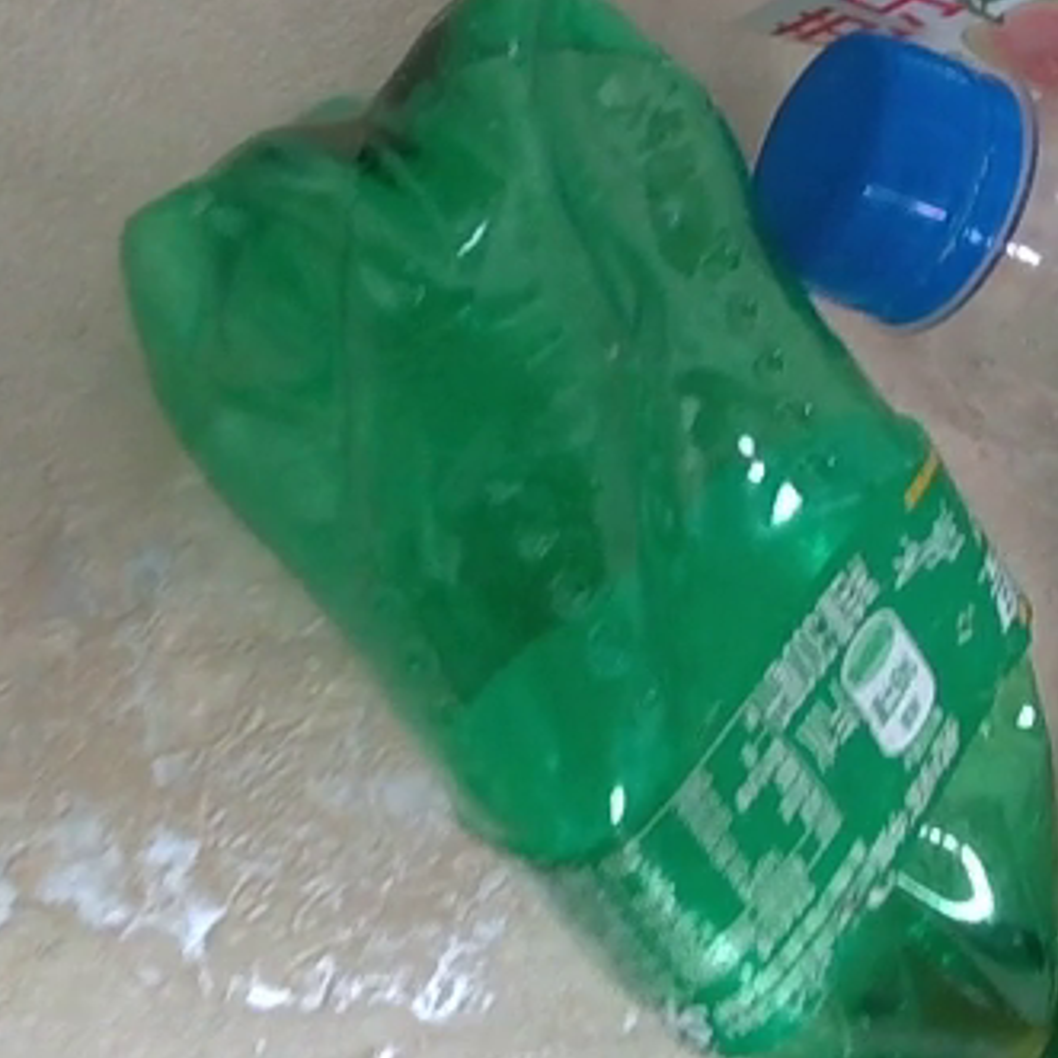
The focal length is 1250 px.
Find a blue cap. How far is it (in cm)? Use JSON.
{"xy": [896, 161], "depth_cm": 13.0}
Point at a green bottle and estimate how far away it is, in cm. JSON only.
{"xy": [477, 337], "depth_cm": 11.1}
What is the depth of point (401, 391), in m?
0.11
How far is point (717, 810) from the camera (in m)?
0.11
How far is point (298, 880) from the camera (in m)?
0.15
